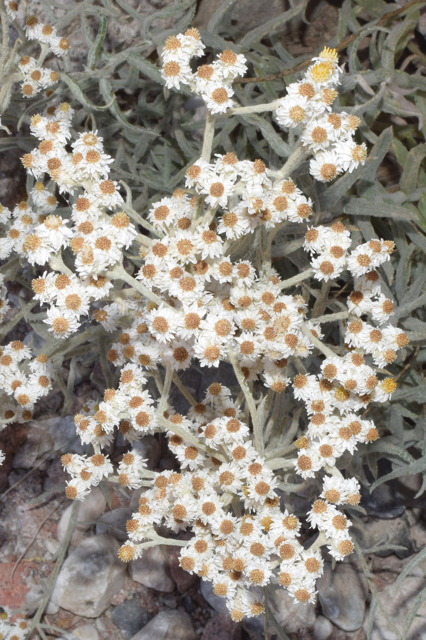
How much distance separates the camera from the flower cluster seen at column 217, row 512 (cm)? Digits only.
24.7

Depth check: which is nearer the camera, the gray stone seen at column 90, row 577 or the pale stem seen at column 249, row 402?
pale stem

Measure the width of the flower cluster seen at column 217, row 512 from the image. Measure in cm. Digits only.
5.9

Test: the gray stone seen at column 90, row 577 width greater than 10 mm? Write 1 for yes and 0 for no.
1

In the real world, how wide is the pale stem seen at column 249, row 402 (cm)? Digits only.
0.2

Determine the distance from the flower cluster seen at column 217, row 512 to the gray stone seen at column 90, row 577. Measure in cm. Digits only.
11.9

